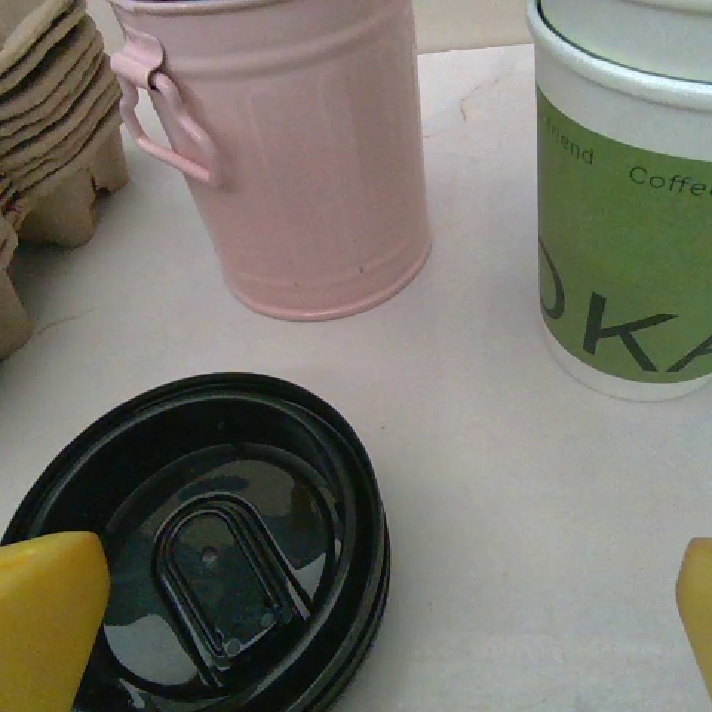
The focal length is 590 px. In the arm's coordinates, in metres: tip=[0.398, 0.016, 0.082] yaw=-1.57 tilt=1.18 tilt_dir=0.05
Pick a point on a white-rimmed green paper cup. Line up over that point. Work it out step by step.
White-rimmed green paper cup: pixel (693, 193)
Where the gripper would land: (421, 667)
Offset right in the image: about 0.063 m
Offset up in the image: about 0.068 m
Image right, in the arm's axes = (cos(yaw), sin(yaw)) = (cos(-1.57), sin(-1.57)) = (0.001, -1.000)
Image up, in the arm's axes = (-sin(yaw), cos(yaw)) = (1.000, 0.001)
Move = offset right * image right + offset up * image up = 0.063 * (0.001, -1.000) + 0.068 * (1.000, 0.001) = (0.068, -0.063) m
Goal = tip + move = (0.398, 0.016) + (0.068, -0.063) = (0.466, -0.047) m
Length of the move = sqrt(0.068^2 + (-0.063)^2) = 0.093 m
Already lined up (within 0.02 m)? 0.093 >= 0.02, so no
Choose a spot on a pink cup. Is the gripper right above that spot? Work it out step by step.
Pink cup: pixel (285, 100)
Where the gripper would land: (421, 667)
Offset right in the image: about -0.028 m
Offset up in the image: about 0.121 m
Image right, in the arm's axes = (cos(yaw), sin(yaw)) = (cos(-1.57), sin(-1.57)) = (0.001, -1.000)
Image up, in the arm's axes = (-sin(yaw), cos(yaw)) = (1.000, 0.001)
Move = offset right * image right + offset up * image up = -0.028 * (0.001, -1.000) + 0.121 * (1.000, 0.001) = (0.121, 0.028) m
Goal = tip + move = (0.398, 0.016) + (0.121, 0.028) = (0.519, 0.044) m
Length of the move = sqrt(0.121^2 + 0.028^2) = 0.124 m
Lined up (within 0.02 m)? 0.124 >= 0.02, so no
